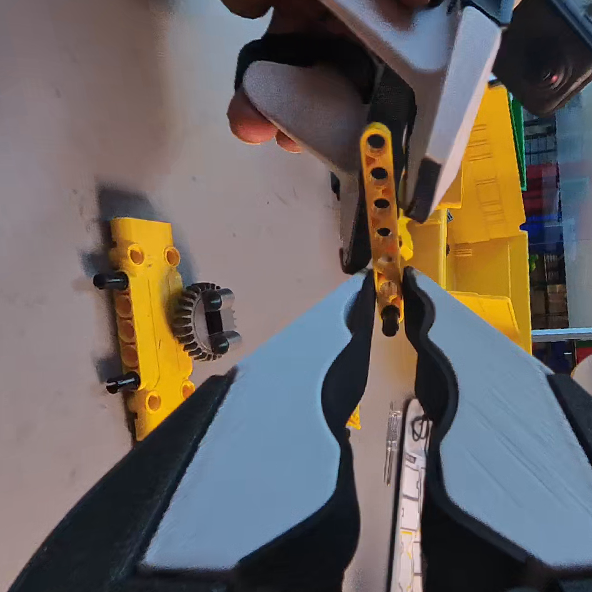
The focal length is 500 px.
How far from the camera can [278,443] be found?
0.268 ft

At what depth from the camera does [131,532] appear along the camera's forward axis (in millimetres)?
71

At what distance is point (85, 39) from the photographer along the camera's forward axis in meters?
0.180

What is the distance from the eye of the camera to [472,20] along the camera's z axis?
13.7cm

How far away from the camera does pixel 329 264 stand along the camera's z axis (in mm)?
325

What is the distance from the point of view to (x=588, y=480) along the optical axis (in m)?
0.065

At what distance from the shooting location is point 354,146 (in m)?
0.176

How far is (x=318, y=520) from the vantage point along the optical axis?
6.8 centimetres

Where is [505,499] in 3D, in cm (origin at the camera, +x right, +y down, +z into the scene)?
(3.0, 2.9, 6.5)

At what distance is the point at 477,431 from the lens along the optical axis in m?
0.077
